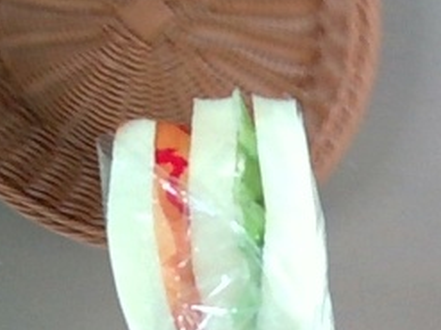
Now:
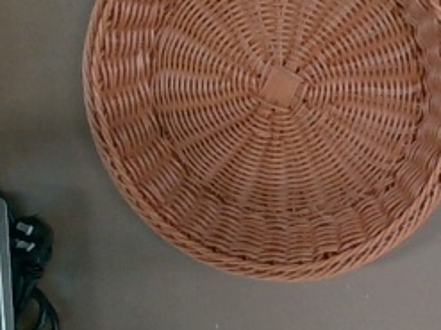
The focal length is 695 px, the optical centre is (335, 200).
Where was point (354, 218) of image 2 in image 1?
hidden
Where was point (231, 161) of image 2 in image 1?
[62, 81]
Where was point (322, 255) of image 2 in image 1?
hidden
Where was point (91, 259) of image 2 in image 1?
out of view
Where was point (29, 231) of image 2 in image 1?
out of view
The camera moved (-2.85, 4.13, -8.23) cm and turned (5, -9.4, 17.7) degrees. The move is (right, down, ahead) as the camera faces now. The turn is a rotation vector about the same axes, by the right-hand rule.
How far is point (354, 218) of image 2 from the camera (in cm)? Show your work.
Same point in image 1: hidden, so can't triangulate
Depth ≈ 55.3 cm
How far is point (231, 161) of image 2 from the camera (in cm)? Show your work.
Same point in image 1: (62, 81)
Lens distortion: small
With the camera's turn undone = (62, 81) rotated by (-5, 9.4, -17.7) degrees = (174, 213)
Shift in x = 174 - 231 = -57 px
Pixels from centre = 174 - 335 = -161 px
Depth = (focal length × move right - pixels from centre × move ahead) / shift = (695 × (-2.85) - (-161) × (-8.23)) / (-57) = (-1980.75 - 1325.03) / (-57) = -3305.78 / (-57) = 58.0 cm
